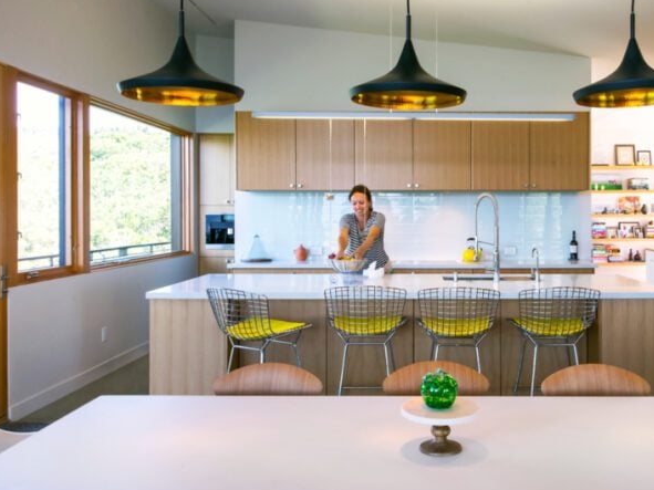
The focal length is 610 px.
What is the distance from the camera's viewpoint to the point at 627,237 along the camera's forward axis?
320 inches

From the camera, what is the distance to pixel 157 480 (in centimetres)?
158

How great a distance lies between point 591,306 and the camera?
354 cm

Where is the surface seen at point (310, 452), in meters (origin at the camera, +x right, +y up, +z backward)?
(-0.04, -0.57, -1.71)

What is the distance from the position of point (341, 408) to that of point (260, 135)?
186 inches

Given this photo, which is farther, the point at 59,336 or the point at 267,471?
the point at 59,336

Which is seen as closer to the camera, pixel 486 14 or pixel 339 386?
pixel 339 386

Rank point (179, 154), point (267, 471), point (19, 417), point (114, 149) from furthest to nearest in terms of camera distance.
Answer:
point (179, 154), point (114, 149), point (19, 417), point (267, 471)

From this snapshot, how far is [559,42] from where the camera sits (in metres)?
5.70

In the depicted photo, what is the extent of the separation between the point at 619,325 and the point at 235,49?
497 cm

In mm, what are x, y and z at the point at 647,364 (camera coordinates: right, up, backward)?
(2007, -753, -3556)

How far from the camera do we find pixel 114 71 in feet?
18.8

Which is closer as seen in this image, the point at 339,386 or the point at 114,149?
the point at 339,386

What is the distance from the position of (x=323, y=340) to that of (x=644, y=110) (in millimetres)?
6492

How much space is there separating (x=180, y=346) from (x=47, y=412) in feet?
4.65

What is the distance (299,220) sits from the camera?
671cm

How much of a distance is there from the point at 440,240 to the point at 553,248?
1236 mm

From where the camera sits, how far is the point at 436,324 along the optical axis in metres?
3.64

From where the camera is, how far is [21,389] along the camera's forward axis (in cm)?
461

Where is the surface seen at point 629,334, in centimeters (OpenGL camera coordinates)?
(189, -57, -357)

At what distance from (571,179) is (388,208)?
1973 millimetres

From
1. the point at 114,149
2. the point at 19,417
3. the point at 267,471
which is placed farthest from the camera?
the point at 114,149

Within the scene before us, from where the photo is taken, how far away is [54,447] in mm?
1871
